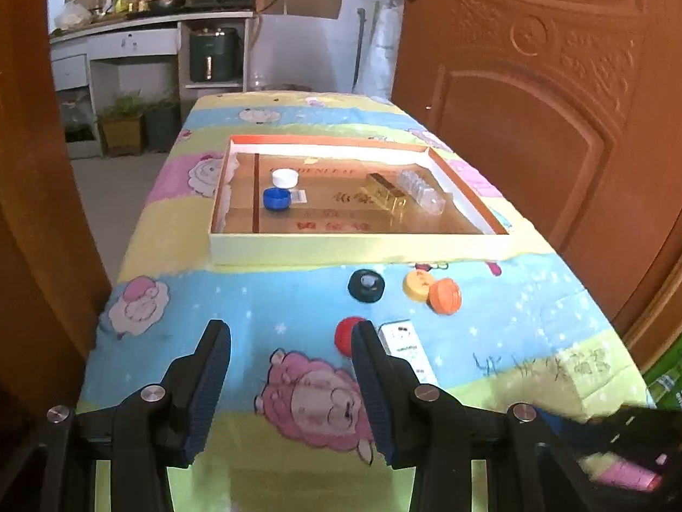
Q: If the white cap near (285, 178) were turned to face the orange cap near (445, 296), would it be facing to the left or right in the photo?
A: Right.
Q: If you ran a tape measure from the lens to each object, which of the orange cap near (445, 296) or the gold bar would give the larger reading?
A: The gold bar.
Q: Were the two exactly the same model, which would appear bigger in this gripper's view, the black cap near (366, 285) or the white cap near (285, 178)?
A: The black cap.
